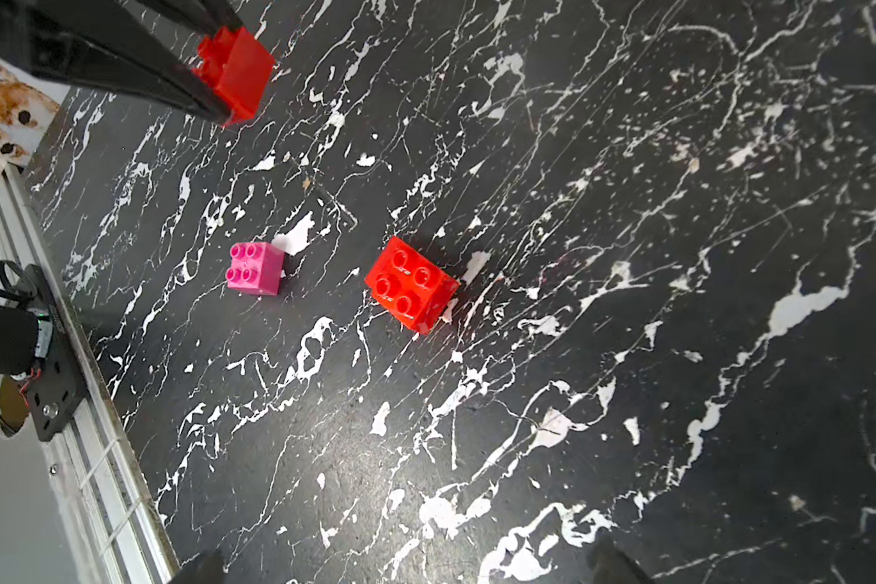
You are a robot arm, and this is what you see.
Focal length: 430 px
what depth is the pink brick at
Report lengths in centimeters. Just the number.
29.8
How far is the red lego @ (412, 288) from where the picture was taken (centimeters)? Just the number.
21.8
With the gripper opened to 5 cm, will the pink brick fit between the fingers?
Yes
